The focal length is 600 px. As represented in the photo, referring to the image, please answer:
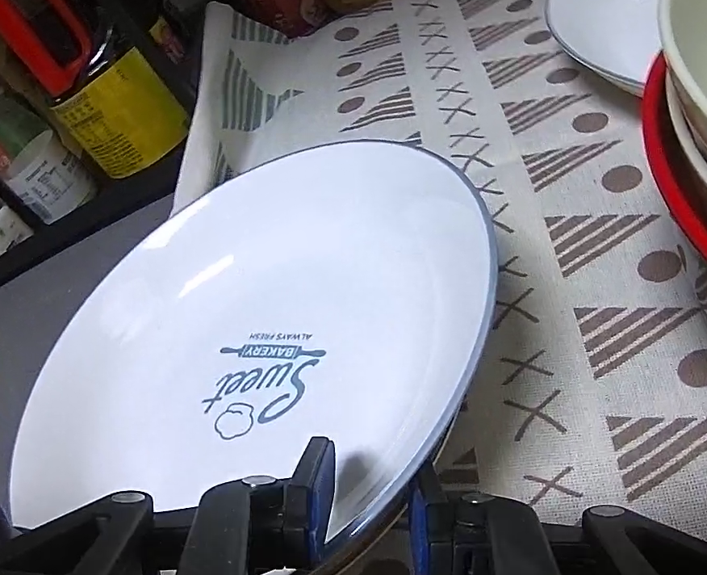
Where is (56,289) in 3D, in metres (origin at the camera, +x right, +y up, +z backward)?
(-0.220, 0.001, -0.408)

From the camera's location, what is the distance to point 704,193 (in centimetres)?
12.2

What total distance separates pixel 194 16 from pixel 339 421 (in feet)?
1.168

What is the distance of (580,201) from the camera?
0.242 m

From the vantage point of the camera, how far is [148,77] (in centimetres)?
35.0

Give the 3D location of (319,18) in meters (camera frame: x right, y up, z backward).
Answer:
(-0.029, 0.222, -0.459)

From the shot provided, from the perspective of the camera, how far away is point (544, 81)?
0.300 metres

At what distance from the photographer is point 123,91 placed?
34.4 centimetres

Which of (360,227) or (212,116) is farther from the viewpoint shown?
(212,116)

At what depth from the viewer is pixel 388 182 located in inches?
7.89

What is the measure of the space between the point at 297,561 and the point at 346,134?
0.281 meters

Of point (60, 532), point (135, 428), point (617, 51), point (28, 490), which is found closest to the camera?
point (60, 532)

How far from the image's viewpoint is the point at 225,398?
19.9cm

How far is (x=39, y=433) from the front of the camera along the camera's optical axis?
193mm

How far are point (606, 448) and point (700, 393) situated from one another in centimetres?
3.8

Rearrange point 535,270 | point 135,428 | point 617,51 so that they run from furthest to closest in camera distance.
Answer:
point 617,51, point 535,270, point 135,428

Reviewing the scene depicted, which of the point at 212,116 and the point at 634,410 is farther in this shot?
the point at 212,116

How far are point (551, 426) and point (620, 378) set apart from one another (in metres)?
0.030

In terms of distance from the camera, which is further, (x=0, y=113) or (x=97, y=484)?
(x=0, y=113)

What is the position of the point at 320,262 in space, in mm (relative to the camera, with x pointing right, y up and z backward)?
(-12, 9, -213)

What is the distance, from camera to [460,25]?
369mm

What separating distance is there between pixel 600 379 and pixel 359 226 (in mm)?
100

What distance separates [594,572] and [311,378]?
0.403 feet
